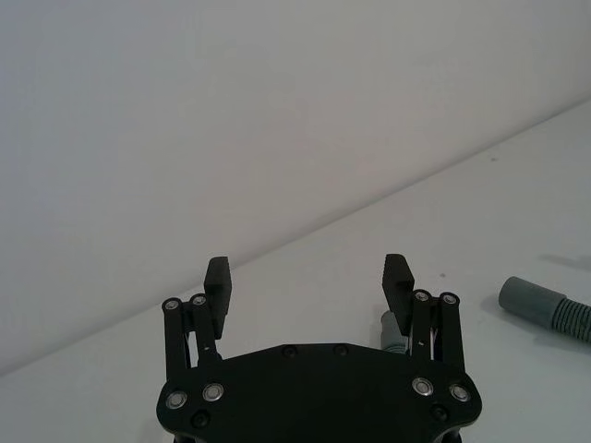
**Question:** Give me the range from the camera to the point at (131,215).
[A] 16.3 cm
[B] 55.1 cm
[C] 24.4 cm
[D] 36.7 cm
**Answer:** D

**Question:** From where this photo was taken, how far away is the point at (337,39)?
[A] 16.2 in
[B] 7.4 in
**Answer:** A

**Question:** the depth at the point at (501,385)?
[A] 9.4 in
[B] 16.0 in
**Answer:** A

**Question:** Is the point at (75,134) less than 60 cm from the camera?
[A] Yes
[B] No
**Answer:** A

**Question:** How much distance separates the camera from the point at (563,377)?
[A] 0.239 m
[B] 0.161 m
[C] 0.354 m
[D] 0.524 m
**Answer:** A

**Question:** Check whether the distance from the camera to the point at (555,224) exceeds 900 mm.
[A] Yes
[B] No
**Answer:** B

